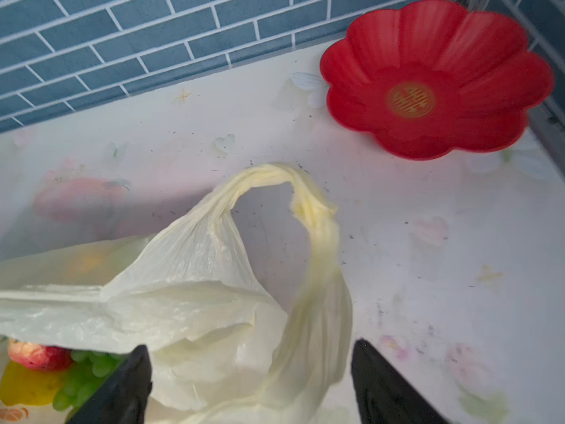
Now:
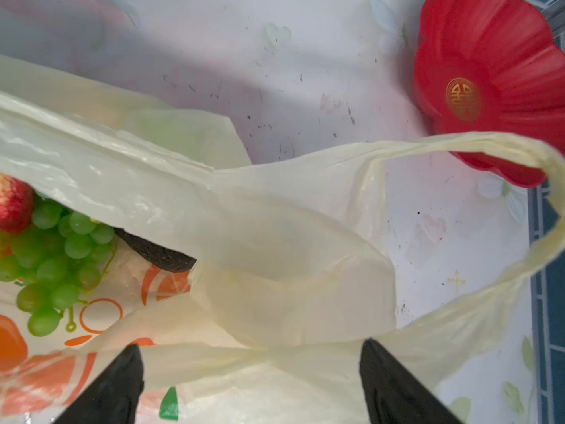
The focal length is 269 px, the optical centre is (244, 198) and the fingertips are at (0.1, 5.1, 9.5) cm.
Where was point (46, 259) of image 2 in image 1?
[83, 384]
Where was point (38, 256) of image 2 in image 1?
[77, 383]
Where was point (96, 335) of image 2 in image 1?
out of view
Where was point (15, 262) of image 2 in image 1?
[64, 393]
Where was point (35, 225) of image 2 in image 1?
[75, 360]
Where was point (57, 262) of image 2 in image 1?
[90, 383]
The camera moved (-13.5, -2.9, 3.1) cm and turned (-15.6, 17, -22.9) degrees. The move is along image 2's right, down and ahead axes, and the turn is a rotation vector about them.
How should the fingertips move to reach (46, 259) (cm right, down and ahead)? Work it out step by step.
Match in image 1: (83, 384)
Lens distortion: small
Corrected for the turn = (83, 384) rotated by (15.6, -17, 22.9) degrees = (-83, 227)
Disparity in x = -83 - 46 = -129 px
Pixels from centre = -83 - 244 = -327 px
Depth = (focal length · move right - pixels from centre · move ahead) / disparity = (269 · (-13.5) - (-327) · 3.1) / (-129) = (-3631.5 - (-1013.7)) / (-129) = -2617.8 / (-129) = 20.3 cm
Right of the camera ≈ -15.0 cm
Down from the camera ≈ 4.3 cm
Offset = (right, down, depth) - fingertips = (-15.0, 4.3, 20.3) - (0.1, 5.1, 9.5) = (-15.1, -0.8, 10.8) cm
Is that point where the fingertips would close? no
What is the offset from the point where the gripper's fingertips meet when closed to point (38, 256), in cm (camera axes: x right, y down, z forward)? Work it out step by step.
Match in image 1: (77, 383)
Lens distortion: small
Corrected for the turn = (77, 383) rotated by (15.6, -17, 22.9) degrees = (-91, 224)
Disparity in x = -91 - 38 = -129 px
Pixels from centre = -91 - 244 = -335 px
Depth = (focal length · move right - pixels from centre · move ahead) / disparity = (269 · (-13.5) - (-335) · 3.1) / (-129) = (-3631.5 - (-1038.5)) / (-129) = -2593 / (-129) = 20.1 cm
Right of the camera ≈ -15.5 cm
Down from the camera ≈ 4.0 cm
Offset = (right, down, depth) - fingertips = (-15.5, 4.0, 20.1) - (0.1, 5.1, 9.5) = (-15.6, -1.1, 10.6) cm
Is that point where the fingertips would close? no
